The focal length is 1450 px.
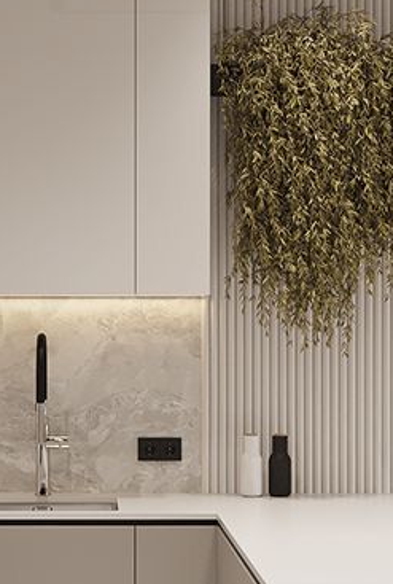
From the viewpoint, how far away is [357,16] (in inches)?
175

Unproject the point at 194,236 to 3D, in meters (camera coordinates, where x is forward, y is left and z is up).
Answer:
(4.22, 0.01, 0.16)

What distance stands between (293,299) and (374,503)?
2.13ft

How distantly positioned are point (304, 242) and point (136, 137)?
23.5 inches

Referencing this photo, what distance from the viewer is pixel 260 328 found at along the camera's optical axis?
14.9ft

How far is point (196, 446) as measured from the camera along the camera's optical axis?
4.50 m

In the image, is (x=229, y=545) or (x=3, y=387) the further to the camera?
(x=3, y=387)

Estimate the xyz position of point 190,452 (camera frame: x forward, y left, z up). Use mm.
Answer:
(4502, 20, -499)

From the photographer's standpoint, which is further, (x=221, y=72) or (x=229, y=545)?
(x=221, y=72)

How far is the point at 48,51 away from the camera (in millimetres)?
4206

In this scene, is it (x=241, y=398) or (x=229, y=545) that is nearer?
(x=229, y=545)

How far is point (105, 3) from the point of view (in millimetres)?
4222

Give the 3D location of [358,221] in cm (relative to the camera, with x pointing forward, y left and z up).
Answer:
(438, -48, 21)

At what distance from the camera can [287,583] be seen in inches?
114

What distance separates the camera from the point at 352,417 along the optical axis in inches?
179

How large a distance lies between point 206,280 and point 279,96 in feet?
1.97

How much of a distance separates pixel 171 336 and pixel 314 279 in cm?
48

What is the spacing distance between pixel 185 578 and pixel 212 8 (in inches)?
69.4

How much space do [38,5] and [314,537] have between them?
1.73 metres

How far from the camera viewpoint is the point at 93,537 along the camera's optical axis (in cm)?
398

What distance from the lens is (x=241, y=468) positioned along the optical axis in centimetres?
443
